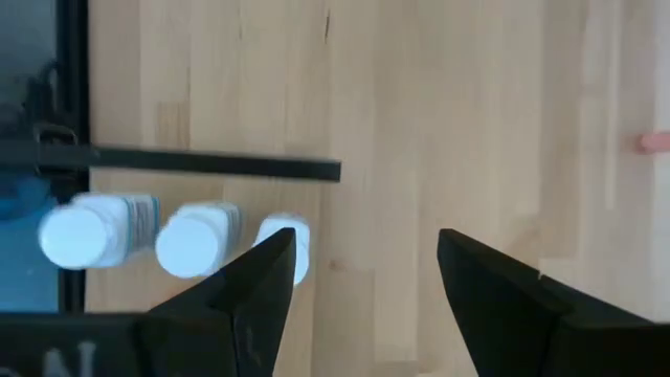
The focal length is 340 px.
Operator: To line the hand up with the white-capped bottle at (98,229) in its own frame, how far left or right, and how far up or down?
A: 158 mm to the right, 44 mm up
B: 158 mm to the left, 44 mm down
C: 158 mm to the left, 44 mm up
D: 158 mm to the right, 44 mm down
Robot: B
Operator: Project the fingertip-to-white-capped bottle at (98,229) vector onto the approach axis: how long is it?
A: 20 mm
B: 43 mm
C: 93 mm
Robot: C
